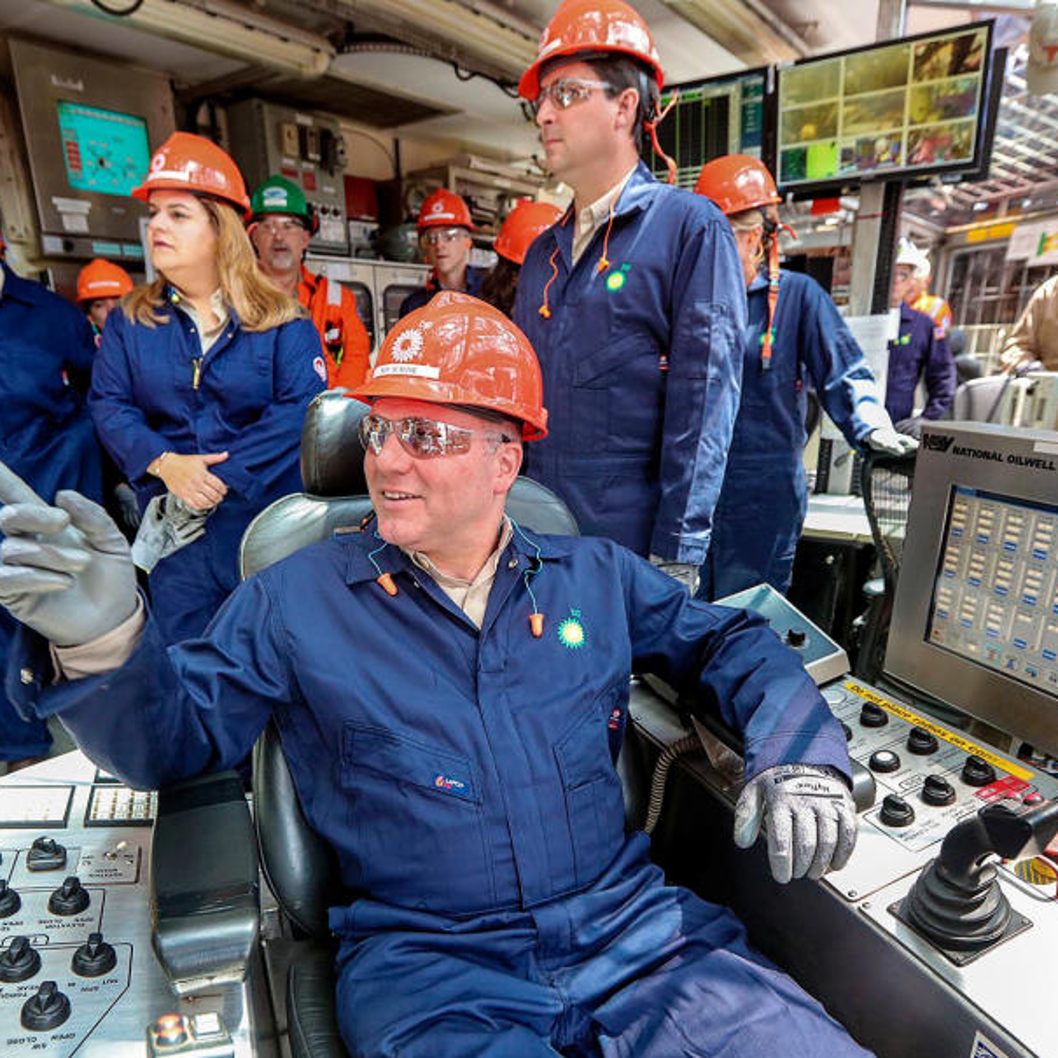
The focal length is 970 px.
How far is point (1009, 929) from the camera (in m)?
1.018
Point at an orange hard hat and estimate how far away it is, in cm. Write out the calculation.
Position in the image: (460, 362)
Edges: (382, 343), (542, 383)
Apparent size = sqrt((542 - 382)^2 + (383 - 343)^2) = 165 px
True size ≈ 21.4 cm
Depth = focal length * true size / apparent size = 970 * 21.4 / 165 = 125.8 cm
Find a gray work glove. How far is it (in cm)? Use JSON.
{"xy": [55, 556], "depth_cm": 93.5}
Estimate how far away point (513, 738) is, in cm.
117.9
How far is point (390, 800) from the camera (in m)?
1.165
